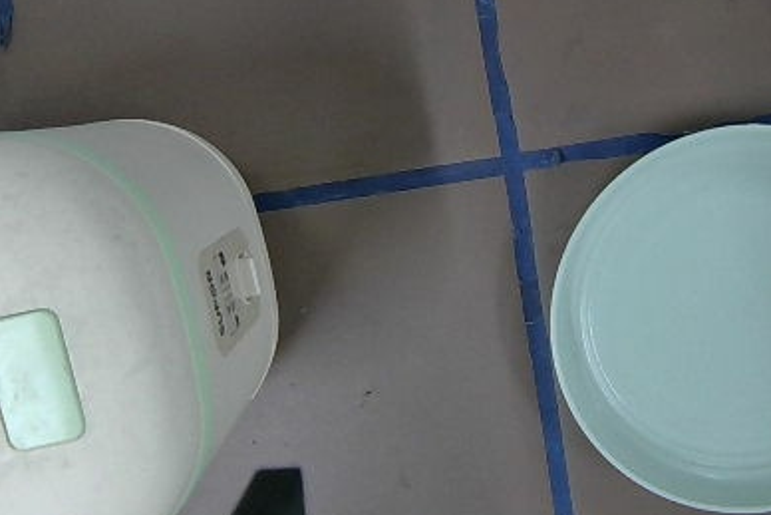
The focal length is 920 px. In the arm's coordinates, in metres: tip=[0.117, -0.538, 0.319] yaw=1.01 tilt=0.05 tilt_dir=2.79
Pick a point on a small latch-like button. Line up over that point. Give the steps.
Small latch-like button: pixel (249, 275)
Where the gripper would land: (543, 231)
Gap right in the image: about -0.132 m
Gap up in the image: about -0.006 m
Image right, in the arm's axes = (cos(yaw), sin(yaw)) = (cos(1.01), sin(1.01)) = (0.532, 0.847)
Image up, in the arm's axes = (-sin(yaw), cos(yaw)) = (-0.847, 0.532)
Move = gap right * image right + gap up * image up = -0.132 * (0.532, 0.847) + (-0.006) * (-0.847, 0.532) = (-0.065, -0.115) m
Target = tip + move = (0.117, -0.538) + (-0.065, -0.115) = (0.052, -0.653) m
Distance to move = sqrt((-0.065)^2 + (-0.115)^2) = 0.132 m
Lined up before moving (within 0.02 m)? 0.132 >= 0.02, so no
